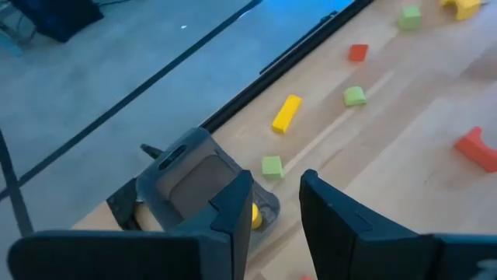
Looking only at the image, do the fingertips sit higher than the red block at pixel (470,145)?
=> No.
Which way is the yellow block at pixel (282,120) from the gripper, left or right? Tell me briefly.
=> Looks like right.
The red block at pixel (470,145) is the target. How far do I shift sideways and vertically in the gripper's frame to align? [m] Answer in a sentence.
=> To center the red block at pixel (470,145) on the tool axis, the gripper moves 0.32 meters right and 0.07 meters down.
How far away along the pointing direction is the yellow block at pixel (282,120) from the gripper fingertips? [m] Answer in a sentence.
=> I'd say 0.35 meters.
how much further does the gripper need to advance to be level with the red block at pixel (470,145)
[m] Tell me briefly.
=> Around 0.25 meters forward.
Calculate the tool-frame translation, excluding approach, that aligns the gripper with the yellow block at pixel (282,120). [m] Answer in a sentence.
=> Move the gripper 0.05 meters right and 0.06 meters down.
